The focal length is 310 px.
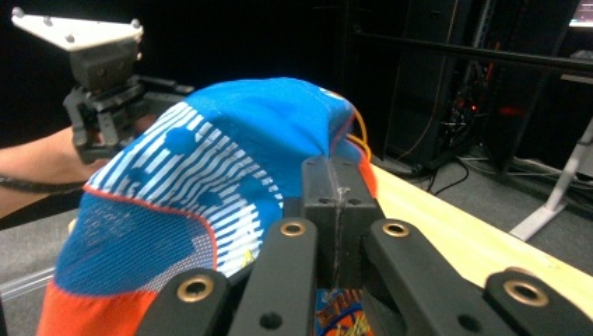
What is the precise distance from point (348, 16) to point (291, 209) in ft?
5.151

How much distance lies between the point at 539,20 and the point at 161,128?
1954mm

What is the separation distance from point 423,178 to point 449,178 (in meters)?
0.159

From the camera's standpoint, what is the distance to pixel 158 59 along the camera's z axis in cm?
116.6

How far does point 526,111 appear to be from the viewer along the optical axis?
142.7 centimetres

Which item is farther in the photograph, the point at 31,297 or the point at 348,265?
the point at 31,297

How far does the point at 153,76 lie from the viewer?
118.0 cm

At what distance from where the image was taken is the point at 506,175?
1.810 m

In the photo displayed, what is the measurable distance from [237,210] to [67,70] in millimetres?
1230

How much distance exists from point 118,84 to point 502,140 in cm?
189.8

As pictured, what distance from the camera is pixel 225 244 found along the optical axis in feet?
0.430

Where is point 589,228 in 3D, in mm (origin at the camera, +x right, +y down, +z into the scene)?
(1383, 289, 1426)

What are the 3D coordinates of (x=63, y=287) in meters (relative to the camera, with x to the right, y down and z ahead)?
(-0.085, 0.044, 0.110)

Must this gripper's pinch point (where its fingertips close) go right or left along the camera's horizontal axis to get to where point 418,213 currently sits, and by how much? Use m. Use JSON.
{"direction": "right", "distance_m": 0.221}

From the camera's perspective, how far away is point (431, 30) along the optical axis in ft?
4.411

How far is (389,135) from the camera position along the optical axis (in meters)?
1.780

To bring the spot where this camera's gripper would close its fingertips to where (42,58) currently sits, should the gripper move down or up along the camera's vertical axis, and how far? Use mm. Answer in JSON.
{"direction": "up", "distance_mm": 364}

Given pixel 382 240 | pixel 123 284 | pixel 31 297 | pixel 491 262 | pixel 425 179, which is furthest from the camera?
pixel 425 179

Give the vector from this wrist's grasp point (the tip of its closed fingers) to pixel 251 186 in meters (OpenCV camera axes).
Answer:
(-0.028, 0.002, 0.018)

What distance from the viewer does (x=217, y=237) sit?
13.2 centimetres

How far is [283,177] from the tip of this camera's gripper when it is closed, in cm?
2.3

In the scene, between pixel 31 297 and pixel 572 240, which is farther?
pixel 572 240

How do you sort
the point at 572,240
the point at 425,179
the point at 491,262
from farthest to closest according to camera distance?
the point at 425,179, the point at 572,240, the point at 491,262

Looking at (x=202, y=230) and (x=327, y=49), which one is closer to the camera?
(x=202, y=230)

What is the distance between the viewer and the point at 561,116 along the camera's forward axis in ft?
5.203

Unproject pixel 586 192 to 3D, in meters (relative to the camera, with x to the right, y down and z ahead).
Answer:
(1.541, 0.132, 1.603)

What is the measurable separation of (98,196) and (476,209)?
5.736ft
